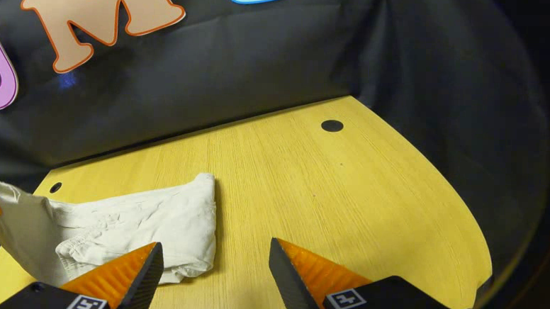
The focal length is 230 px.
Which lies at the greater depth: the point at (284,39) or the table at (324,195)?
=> the point at (284,39)
